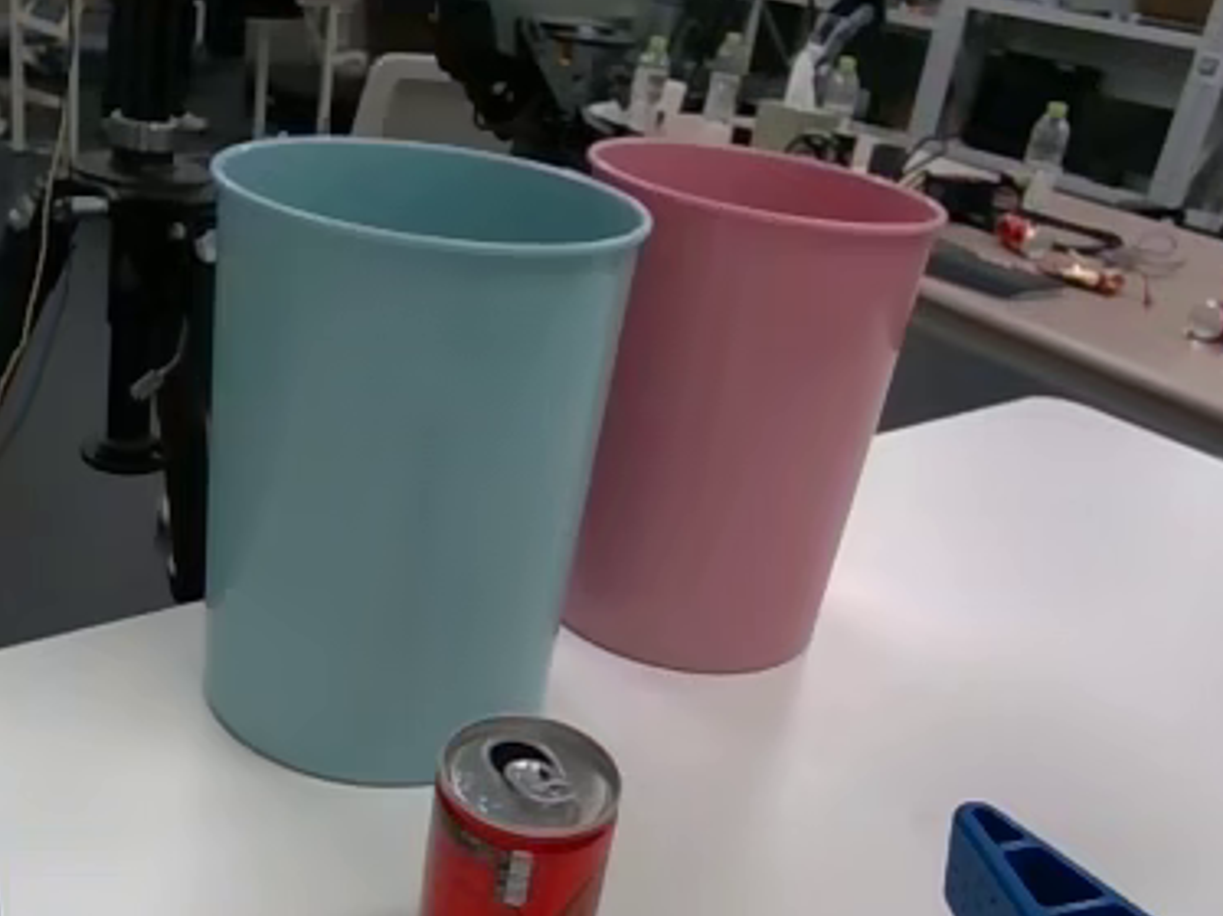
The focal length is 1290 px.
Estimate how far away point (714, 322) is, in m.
0.539
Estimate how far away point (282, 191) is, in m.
0.523
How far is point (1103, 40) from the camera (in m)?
6.773
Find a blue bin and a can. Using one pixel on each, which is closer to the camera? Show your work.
Blue bin: at (403, 456), depth ~ 44.2 cm
Can: at (511, 907), depth ~ 34.9 cm
Compare the depths: 34.9 < 44.2
Closer to the camera: can
